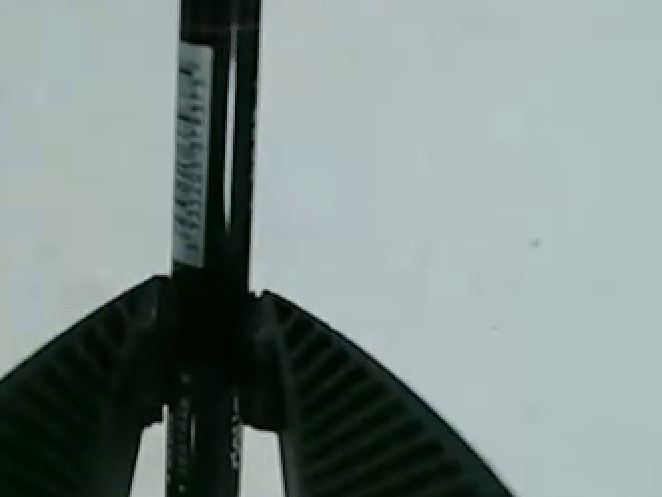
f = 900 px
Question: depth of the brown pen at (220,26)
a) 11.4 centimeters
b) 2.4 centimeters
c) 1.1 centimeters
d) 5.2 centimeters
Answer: a

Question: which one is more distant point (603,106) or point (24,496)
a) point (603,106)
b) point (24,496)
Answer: a

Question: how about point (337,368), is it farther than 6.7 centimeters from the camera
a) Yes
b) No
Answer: a

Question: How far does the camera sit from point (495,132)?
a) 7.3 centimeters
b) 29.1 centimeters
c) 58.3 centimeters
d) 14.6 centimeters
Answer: b

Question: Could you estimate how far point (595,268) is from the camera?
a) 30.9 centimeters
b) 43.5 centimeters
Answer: a

